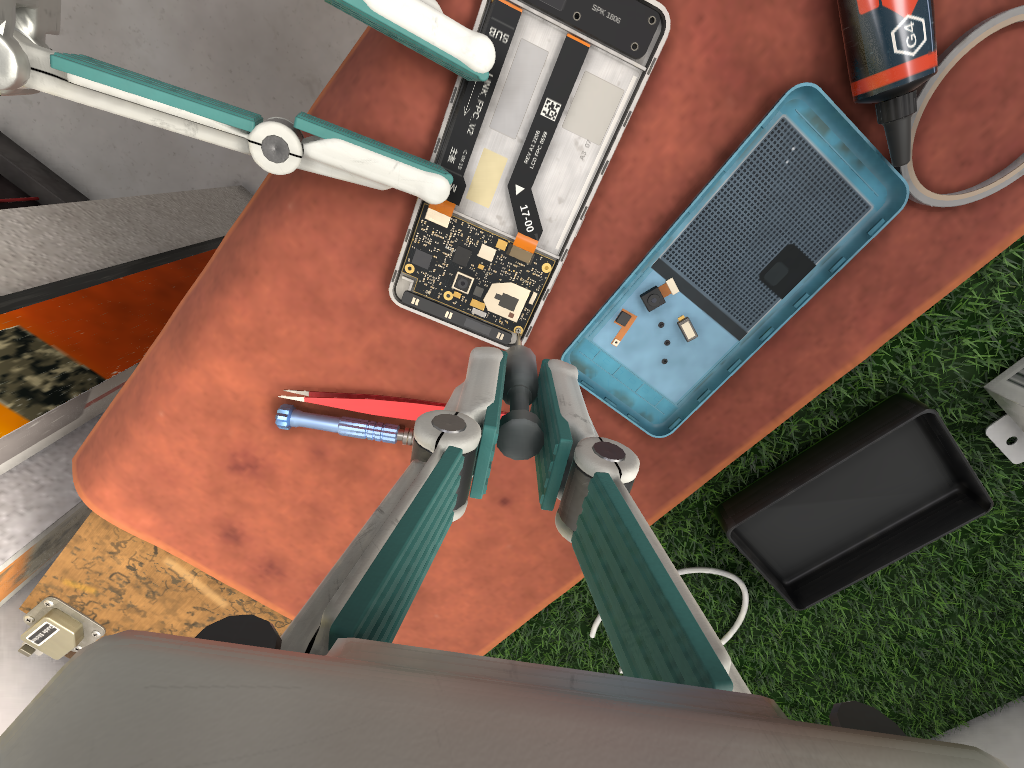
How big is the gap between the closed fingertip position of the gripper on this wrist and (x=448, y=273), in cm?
8.9

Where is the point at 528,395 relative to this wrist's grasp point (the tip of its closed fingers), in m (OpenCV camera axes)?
(0.003, -0.003, 0.000)

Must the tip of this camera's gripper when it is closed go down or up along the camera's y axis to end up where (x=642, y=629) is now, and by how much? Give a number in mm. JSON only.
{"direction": "down", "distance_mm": 39}

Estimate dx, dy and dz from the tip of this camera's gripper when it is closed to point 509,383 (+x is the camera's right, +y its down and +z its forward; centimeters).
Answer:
(-0.3, -0.7, 0.4)

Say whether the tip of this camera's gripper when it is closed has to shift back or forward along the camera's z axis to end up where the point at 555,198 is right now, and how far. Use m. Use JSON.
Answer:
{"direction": "forward", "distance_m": 0.047}

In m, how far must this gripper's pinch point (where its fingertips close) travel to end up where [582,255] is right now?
0.096

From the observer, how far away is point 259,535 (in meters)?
0.304

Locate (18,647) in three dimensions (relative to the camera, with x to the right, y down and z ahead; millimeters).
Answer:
(-357, 191, 358)

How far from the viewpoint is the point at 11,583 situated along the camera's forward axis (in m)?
0.364

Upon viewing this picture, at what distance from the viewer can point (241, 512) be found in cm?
29.7

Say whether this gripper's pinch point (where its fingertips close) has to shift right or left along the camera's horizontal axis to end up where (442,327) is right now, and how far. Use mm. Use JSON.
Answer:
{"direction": "left", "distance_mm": 37}

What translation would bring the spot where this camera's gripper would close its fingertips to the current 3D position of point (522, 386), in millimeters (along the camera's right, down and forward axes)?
(1, -6, 1)

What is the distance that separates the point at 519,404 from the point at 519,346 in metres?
0.044

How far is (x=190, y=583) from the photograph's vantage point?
324mm

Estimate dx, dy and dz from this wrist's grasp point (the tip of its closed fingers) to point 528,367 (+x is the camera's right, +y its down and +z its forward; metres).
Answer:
(0.004, -0.013, 0.011)

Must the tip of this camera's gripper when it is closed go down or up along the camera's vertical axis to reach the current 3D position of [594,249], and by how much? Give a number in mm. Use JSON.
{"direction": "up", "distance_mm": 70}

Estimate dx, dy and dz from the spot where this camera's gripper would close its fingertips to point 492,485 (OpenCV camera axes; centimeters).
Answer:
(-1.4, 5.2, 11.5)

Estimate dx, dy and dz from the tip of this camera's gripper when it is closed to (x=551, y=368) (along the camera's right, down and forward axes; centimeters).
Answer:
(1.1, -1.2, 0.2)

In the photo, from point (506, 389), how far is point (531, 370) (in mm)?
13
